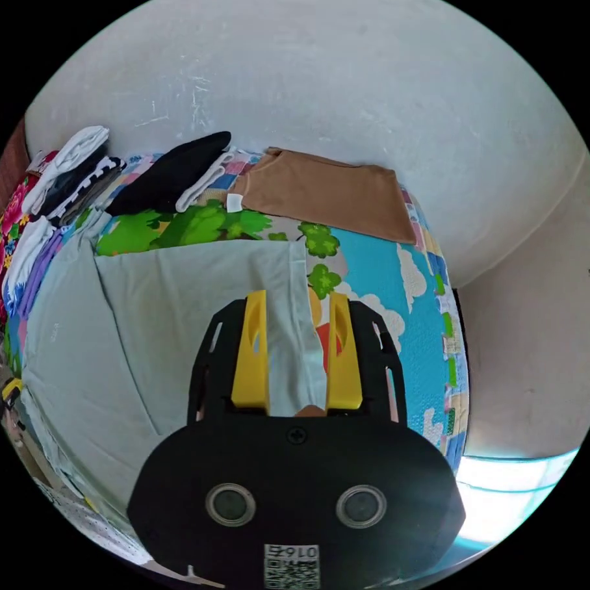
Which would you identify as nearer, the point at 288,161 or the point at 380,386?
the point at 380,386

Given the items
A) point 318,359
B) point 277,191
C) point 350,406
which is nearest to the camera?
point 350,406

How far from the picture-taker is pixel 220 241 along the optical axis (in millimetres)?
354

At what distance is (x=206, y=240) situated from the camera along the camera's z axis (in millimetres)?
362

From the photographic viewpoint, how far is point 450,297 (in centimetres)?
36.4

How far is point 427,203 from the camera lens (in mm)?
654

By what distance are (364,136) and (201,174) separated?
0.571 meters

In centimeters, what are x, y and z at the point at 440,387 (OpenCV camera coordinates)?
(27.9, 17.8, 25.7)

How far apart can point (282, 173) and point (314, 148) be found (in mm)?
212

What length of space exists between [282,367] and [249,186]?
0.474 metres

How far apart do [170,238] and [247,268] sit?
8.68 inches

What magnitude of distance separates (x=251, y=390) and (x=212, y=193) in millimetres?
548

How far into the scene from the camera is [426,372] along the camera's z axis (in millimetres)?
270

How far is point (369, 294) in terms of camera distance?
0.332 metres

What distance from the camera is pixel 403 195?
512 mm

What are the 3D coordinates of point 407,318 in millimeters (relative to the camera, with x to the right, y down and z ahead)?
(218, 46, 315)

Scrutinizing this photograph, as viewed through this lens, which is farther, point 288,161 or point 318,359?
point 288,161

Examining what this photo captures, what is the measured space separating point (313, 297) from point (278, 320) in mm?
74

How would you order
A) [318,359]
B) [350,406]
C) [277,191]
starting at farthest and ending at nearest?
[277,191] → [318,359] → [350,406]

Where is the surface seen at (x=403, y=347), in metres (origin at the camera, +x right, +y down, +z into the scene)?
(0.195, 0.095, 0.288)

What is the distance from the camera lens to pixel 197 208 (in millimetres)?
410

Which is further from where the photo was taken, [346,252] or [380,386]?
[346,252]

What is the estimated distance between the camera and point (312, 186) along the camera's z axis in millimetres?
491
